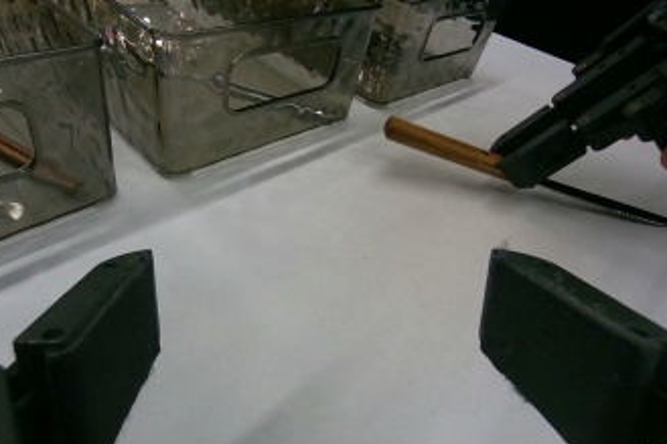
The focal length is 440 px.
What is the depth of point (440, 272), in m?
0.214
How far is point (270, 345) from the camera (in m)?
0.170
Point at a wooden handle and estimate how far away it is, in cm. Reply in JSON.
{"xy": [404, 132], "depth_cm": 26.7}
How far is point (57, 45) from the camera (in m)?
0.198
